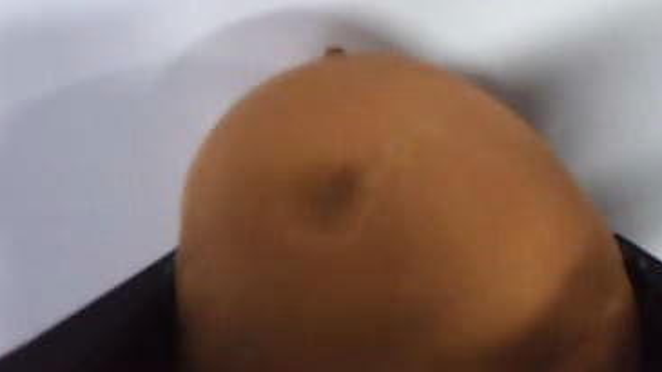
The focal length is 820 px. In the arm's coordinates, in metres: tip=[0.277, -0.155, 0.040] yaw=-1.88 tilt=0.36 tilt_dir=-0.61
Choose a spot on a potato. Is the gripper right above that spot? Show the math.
Potato: at (399, 300)
Where the gripper would land: (403, 267)
Error right in the picture ≈ -0.005 m
Error up in the picture ≈ 0.006 m (measured in the arm's xy plane; from this camera angle, the point appears below the landing spot)
Picture right, in the arm's axes = (cos(yaw), sin(yaw)) = (cos(-1.88), sin(-1.88)) = (-0.304, -0.953)
Picture up, in the arm's axes = (-sin(yaw), cos(yaw)) = (0.953, -0.304)
Move = error right · picture right + error up · picture up = -0.005 · (-0.304, -0.953) + 0.006 · (0.953, -0.304) = (0.007, 0.003) m
Target = tip + move = (0.277, -0.155) + (0.007, 0.003) = (0.284, -0.152) m
Distance to move = √(0.007² + 0.003²) = 0.008 m
Lined up (within 0.02 m)? 0.008 < 0.02, so yes
